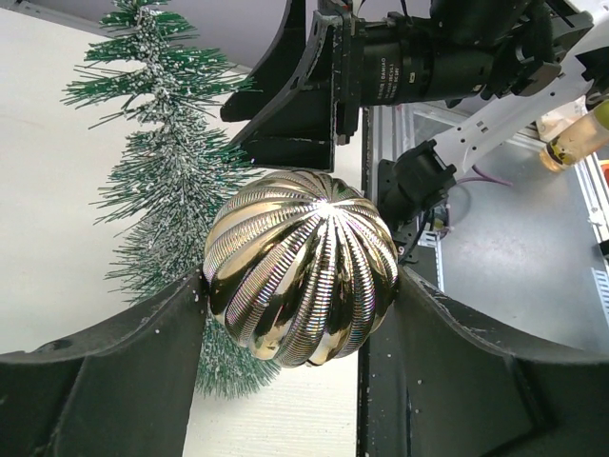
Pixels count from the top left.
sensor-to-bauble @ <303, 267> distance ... 12.4 cm
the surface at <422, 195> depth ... 53.1 cm
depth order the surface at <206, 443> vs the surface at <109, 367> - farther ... the surface at <206, 443>
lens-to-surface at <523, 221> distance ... 72.6 cm
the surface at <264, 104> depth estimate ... 32.8 cm
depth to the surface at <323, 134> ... 25.6 cm
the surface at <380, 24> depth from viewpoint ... 26.3 cm
